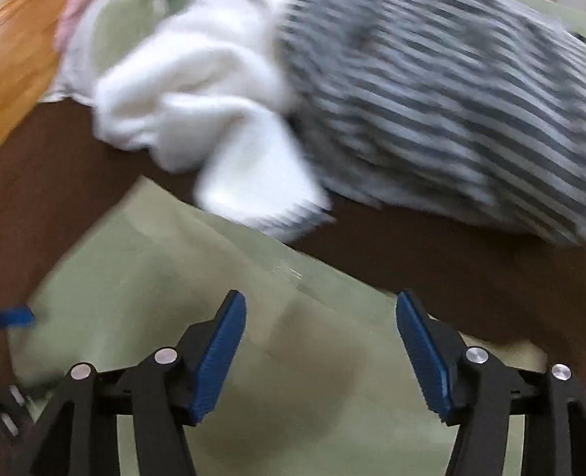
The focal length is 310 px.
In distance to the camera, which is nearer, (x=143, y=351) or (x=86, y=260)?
(x=143, y=351)

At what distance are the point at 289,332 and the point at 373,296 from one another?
2.97 inches

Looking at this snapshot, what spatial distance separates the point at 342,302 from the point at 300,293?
0.139 ft

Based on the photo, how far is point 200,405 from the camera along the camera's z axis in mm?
75

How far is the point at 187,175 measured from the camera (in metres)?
0.380

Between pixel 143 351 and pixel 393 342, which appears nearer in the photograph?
pixel 393 342

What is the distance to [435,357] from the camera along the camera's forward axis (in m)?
0.076

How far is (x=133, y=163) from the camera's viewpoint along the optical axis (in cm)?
42.0

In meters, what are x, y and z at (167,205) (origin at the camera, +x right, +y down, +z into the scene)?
(-0.136, -0.033, 0.313)

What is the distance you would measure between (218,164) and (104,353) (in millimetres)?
242

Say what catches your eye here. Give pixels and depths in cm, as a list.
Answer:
- white sweater (201, 102): 26.9 cm

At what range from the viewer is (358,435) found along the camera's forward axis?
18.6cm

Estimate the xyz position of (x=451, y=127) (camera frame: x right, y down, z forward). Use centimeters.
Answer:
(12.5, -8.7, 20.9)

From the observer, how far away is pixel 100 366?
258 mm

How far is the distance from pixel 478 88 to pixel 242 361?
298 mm

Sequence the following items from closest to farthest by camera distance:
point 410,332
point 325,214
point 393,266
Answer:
1. point 410,332
2. point 393,266
3. point 325,214

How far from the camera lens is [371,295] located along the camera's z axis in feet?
0.764

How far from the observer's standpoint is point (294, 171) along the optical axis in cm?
31.6
